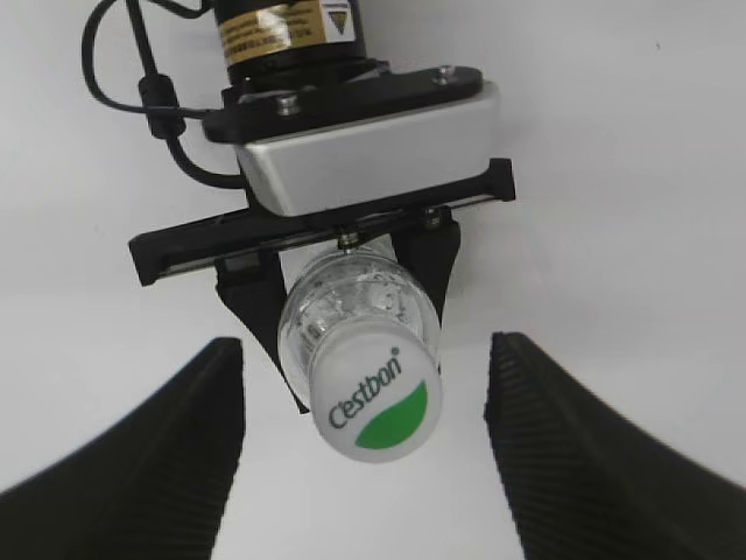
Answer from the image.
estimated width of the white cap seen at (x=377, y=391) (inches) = 1.2
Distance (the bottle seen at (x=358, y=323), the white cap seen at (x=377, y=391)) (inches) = 0.7
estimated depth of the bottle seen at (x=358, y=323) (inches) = 5.5
